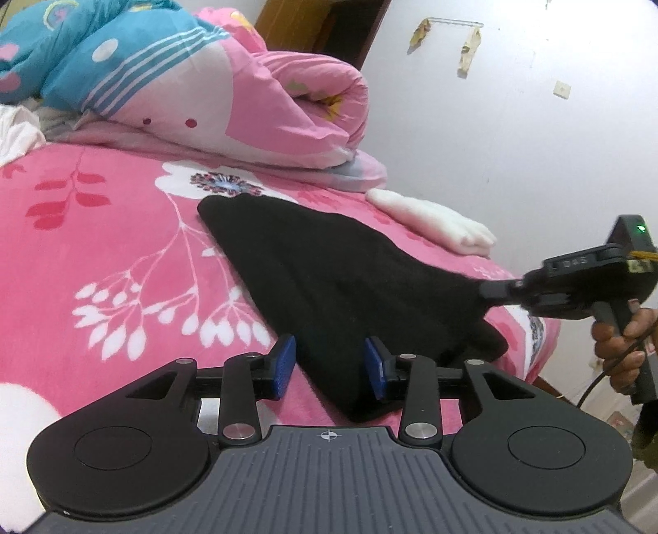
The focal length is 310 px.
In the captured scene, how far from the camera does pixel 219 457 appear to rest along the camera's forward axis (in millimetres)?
51

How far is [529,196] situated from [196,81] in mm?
1404

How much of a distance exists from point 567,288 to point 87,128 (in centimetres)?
76.0

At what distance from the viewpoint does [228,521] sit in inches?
1.40

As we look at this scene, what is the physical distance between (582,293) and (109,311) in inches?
14.09

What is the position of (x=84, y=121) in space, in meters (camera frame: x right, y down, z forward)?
(-0.475, -0.291, 0.402)

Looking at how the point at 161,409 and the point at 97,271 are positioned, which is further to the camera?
the point at 97,271

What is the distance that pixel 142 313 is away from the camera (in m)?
0.155

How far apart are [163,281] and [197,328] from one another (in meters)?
0.052

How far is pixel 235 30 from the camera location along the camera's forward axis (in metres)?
0.568

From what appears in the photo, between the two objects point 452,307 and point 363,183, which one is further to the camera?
point 363,183

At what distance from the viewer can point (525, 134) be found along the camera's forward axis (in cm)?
116.6

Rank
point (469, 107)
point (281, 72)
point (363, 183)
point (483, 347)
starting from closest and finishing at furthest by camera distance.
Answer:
point (483, 347)
point (281, 72)
point (363, 183)
point (469, 107)

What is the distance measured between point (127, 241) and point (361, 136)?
70.8 cm

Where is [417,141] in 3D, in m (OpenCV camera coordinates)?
(0.512, -0.763, 1.650)

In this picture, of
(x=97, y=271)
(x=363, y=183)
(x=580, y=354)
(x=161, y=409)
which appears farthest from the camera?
(x=580, y=354)

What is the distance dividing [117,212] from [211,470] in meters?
0.301

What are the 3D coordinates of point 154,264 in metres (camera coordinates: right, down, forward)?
(-0.131, -0.005, 0.206)

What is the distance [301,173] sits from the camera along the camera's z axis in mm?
651

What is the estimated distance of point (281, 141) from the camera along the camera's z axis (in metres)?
0.532

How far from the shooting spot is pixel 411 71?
1.618 meters

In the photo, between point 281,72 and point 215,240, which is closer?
point 215,240

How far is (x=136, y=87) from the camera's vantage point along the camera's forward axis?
380 millimetres
